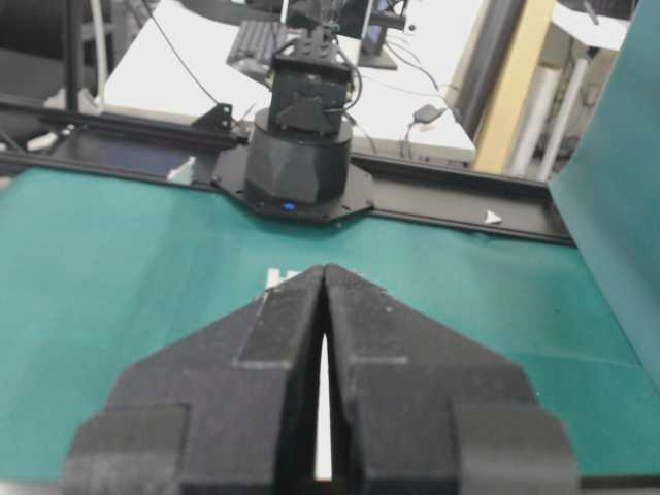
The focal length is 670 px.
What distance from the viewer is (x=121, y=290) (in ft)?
1.904

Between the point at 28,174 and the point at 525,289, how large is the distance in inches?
21.53

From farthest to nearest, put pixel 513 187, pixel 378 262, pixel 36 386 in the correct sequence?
pixel 513 187
pixel 378 262
pixel 36 386

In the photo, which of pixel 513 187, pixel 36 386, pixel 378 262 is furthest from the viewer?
pixel 513 187

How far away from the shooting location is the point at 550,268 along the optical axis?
76.3 centimetres

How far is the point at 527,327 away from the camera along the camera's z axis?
65.4cm

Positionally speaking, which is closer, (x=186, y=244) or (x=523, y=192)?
(x=186, y=244)

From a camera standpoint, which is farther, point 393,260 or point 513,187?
point 513,187

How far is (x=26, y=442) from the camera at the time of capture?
433 mm

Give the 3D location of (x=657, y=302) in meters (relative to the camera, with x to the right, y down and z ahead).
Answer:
(0.302, 0.041, 0.610)

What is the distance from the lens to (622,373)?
617 millimetres

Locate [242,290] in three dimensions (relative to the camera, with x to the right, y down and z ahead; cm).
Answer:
(-7.6, 3.0, 61.3)

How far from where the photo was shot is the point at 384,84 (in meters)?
1.327

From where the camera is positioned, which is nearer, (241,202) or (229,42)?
(241,202)

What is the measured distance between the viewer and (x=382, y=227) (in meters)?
0.771

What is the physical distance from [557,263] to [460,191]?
18.0 cm

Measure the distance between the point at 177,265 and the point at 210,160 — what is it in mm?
243

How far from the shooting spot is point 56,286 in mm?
568

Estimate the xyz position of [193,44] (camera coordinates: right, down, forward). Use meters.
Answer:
(-0.255, -0.409, 1.290)

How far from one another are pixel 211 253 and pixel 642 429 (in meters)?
0.415

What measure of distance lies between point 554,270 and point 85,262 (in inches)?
19.71

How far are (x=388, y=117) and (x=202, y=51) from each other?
386 mm

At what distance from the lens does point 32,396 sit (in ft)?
1.528
